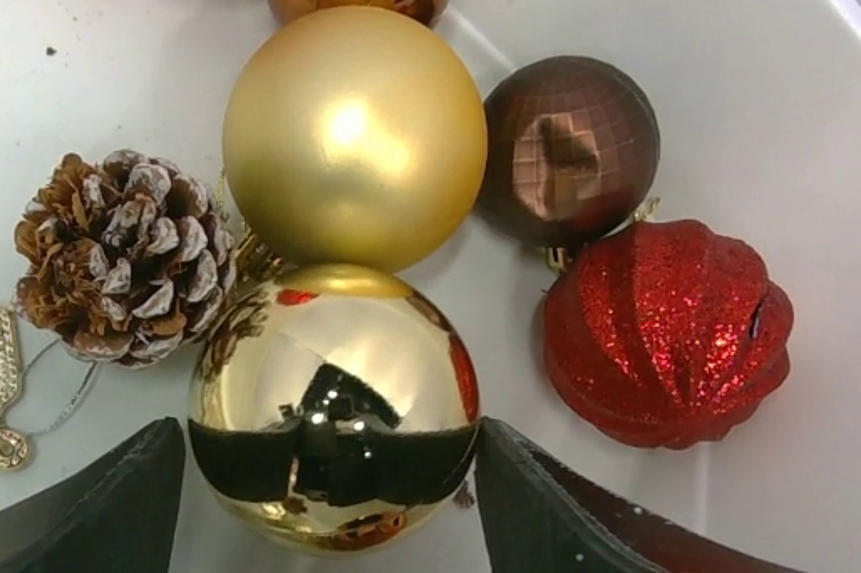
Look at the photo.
Shove the red glitter ball near (664, 332) toward the shiny gold ball near (332, 401): does it go left or right in this picture?
=> left
Is the pixel column number of the pine cone near (121, 255) higher than that of the image's centre column?
=> no
Would shifting the matte gold ball near (352, 134) to the left, in the camera's view, reduce its clearance from the pine cone near (121, 255)?
=> yes
If the red glitter ball near (664, 332) is handed over to where the matte gold ball near (352, 134) sits, which way does it travel in the image, left or right?
=> left
Using column numbers that increase to the right, is the column of the brown ball near (572, 148) the bigger number compared with the shiny gold ball near (332, 401)?
=> yes
